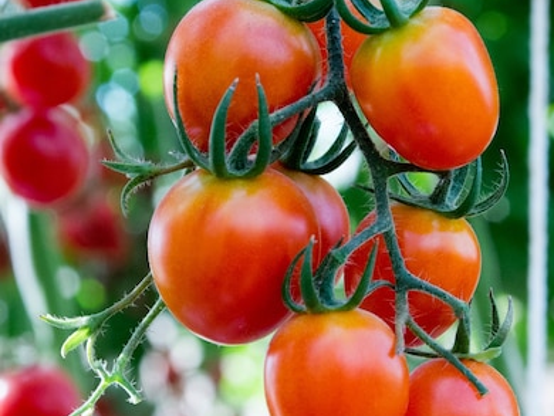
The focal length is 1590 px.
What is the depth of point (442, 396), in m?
0.332
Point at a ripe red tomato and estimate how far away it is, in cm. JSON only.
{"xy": [227, 252], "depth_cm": 31.8}
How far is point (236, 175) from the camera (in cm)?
32.1
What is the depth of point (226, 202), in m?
0.319
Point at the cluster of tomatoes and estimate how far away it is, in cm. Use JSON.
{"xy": [310, 219], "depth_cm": 32.7}
